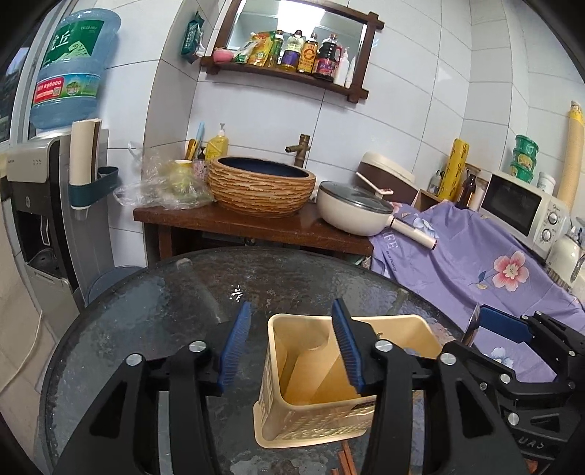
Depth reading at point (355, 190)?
31 inches
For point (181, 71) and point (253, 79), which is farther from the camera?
Point (253, 79)
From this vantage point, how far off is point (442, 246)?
27 inches
